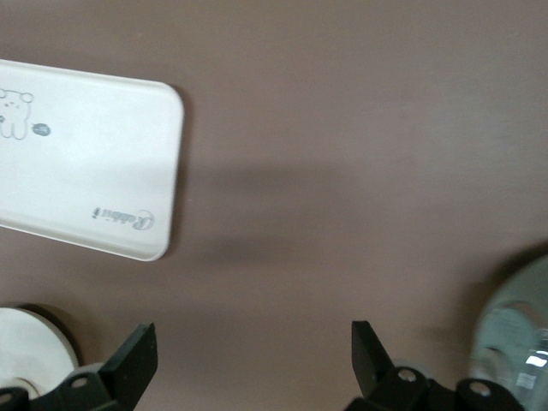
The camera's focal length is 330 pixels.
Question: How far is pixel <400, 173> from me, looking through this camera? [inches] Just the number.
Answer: 13.9

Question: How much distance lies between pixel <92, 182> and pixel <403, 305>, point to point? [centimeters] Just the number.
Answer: 41.0

